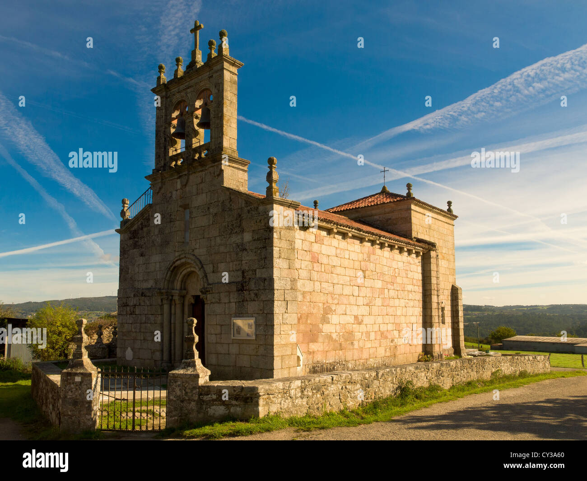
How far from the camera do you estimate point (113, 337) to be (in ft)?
68.4

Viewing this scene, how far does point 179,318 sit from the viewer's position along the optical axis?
567 inches

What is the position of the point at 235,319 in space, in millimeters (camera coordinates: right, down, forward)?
(-1578, 2132, 12039)

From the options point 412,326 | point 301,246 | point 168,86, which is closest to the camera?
point 301,246

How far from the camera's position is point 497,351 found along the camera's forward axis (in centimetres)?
3056

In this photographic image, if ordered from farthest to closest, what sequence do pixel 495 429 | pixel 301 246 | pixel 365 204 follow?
pixel 365 204, pixel 301 246, pixel 495 429

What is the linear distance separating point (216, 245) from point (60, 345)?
12423mm

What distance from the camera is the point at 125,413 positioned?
9547mm

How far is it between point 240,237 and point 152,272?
4640 millimetres

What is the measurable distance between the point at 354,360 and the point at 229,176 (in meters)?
7.04

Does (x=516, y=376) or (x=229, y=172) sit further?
(x=516, y=376)

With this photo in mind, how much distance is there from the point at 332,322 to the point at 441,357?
8032 mm

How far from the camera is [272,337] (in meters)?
11.1

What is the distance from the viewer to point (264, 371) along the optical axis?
36.7ft

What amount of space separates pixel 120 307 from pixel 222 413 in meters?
9.78

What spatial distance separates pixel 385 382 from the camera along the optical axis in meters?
10.4

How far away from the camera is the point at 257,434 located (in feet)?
23.8

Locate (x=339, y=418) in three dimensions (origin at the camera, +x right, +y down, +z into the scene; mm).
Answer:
(894, 3436, 8617)

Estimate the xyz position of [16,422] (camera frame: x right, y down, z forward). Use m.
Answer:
(-6.94, 4.57, 11.20)

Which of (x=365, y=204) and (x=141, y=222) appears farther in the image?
(x=365, y=204)

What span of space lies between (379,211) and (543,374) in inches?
389

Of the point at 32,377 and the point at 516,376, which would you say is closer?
the point at 32,377

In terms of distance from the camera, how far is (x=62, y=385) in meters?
8.51
